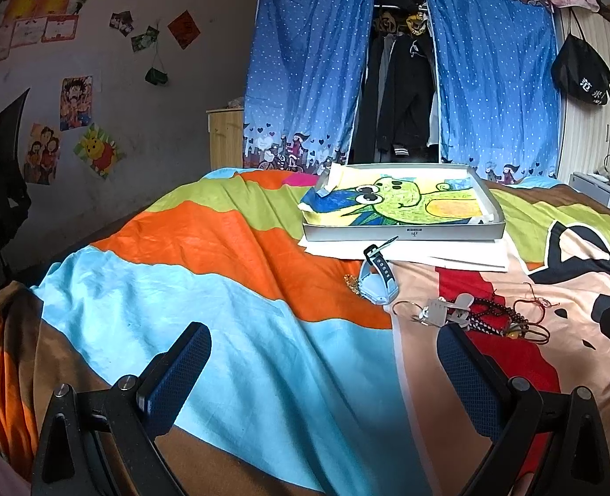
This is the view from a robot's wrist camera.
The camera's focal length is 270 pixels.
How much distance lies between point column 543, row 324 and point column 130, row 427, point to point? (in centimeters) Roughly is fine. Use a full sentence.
Point column 543, row 324 and point column 130, row 427 sit about 43 centimeters from each other.
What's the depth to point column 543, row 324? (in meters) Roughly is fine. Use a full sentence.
Point column 543, row 324 appears at a camera distance of 0.26 meters.
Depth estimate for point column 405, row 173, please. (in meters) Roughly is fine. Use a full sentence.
The estimated depth of point column 405, row 173 from the camera is 0.58 meters.
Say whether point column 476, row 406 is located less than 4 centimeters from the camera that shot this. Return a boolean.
false
